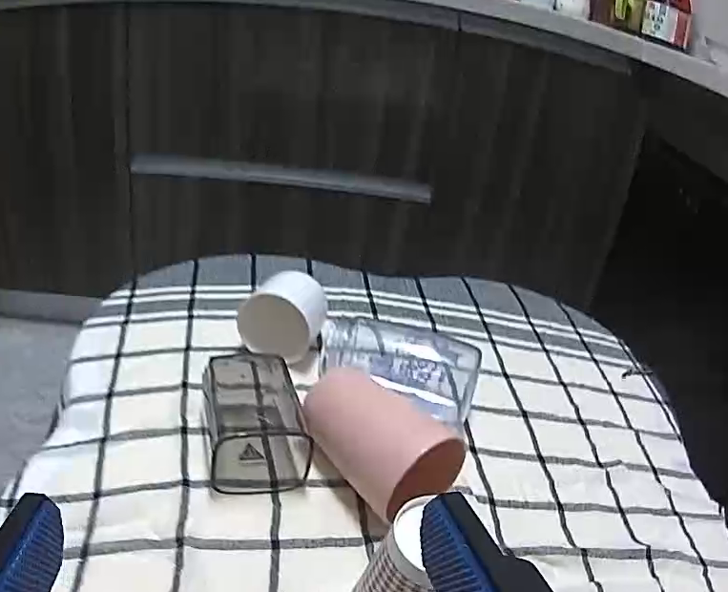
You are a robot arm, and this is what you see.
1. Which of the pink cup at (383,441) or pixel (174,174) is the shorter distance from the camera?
pink cup at (383,441)
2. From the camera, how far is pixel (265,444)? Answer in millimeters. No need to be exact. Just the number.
424
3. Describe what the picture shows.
Several cups and clear or tinted containers lie together on a cloth-covered surface in front of dark cabinets, with gripper fingers visible at the bottom edge.
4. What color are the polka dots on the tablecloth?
It has dark grid lines, not polka dots.
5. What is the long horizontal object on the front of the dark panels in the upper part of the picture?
It is a metallic-looking handle on the cabinet.
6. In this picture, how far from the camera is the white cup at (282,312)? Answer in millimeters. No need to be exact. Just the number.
489
